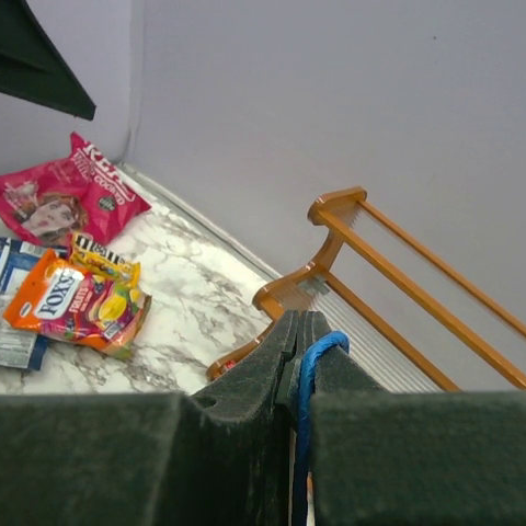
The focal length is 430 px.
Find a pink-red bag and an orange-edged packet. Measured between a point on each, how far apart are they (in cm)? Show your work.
Pink-red bag: at (45, 202), depth ~ 68.5 cm
Orange-edged packet: at (64, 301), depth ~ 58.8 cm
Gap in the image plane ~ 17.6 cm
Depth gap = 68.5 - 58.8 = 9.7 cm
Total distance = sqrt(gap in the image plane**2 + depth gap**2) = sqrt(17.6**2 + 9.7**2) = 20.1 cm
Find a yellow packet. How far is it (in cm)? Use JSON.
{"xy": [86, 252], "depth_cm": 65.4}
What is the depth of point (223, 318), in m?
0.727
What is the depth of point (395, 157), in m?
0.657
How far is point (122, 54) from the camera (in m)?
0.827
